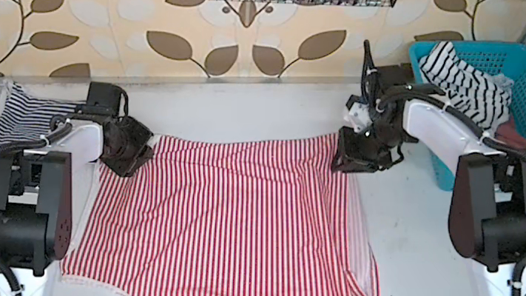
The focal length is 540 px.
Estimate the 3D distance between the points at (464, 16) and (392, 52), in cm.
15.7
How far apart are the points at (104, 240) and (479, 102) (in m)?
0.794
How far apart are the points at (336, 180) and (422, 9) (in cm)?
40.0
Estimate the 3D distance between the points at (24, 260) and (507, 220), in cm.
57.0
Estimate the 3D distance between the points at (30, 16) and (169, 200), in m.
0.489
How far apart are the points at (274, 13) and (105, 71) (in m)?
0.409
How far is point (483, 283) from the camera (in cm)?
64.4
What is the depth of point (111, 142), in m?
0.865
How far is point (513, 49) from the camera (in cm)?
116.1
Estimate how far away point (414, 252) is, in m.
0.969
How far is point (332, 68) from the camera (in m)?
1.223
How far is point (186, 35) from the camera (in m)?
1.175
